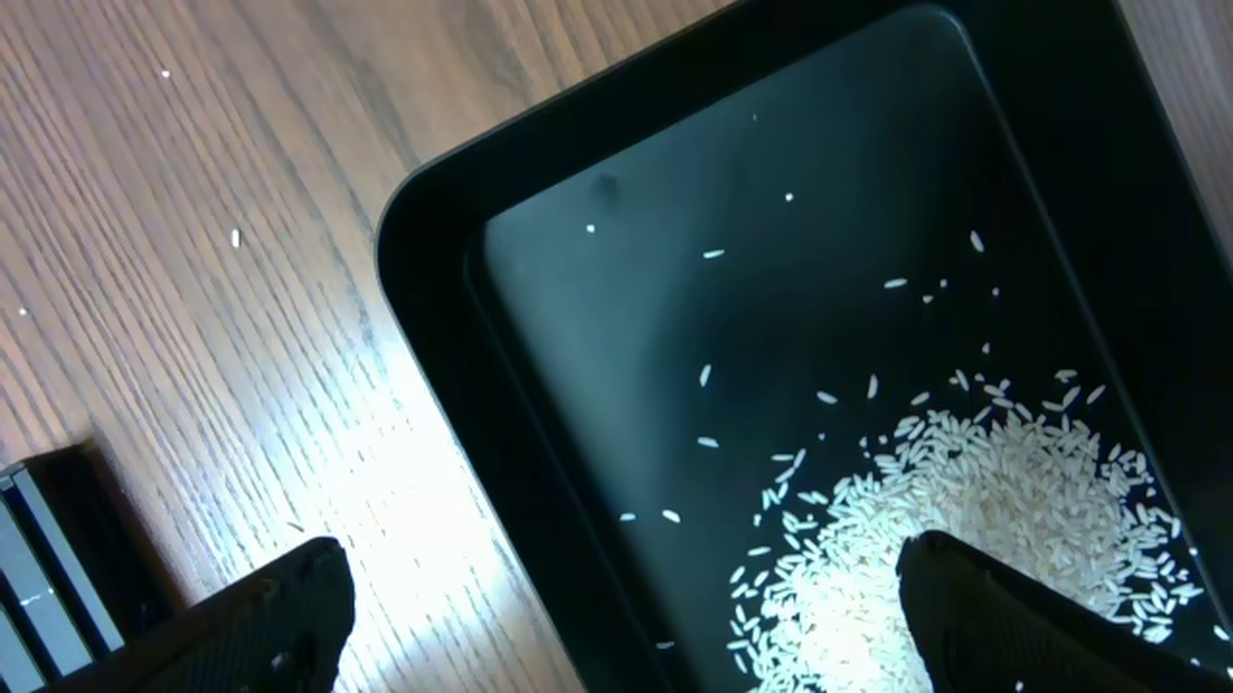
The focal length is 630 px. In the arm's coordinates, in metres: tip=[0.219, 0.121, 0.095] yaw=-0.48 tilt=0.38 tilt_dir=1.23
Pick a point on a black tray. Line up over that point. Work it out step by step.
Black tray: pixel (973, 104)
Where the gripper would land: (634, 430)
Offset right in the picture: about 0.097 m
Offset up in the picture: about 0.099 m
Picture right, in the arm's axes = (cos(yaw), sin(yaw)) = (cos(-0.48), sin(-0.48)) = (0.887, -0.462)
Picture up, in the arm's axes = (-sin(yaw), cos(yaw)) = (0.462, 0.887)
Move = offset right * picture right + offset up * picture up = 0.097 * (0.887, -0.462) + 0.099 * (0.462, 0.887) = (0.132, 0.043) m
Goal = tip + move = (0.219, 0.121) + (0.132, 0.043) = (0.351, 0.164) m
Distance to move = sqrt(0.132^2 + 0.043^2) = 0.139 m
Already lined up (within 0.02 m)? 0.139 >= 0.02, so no
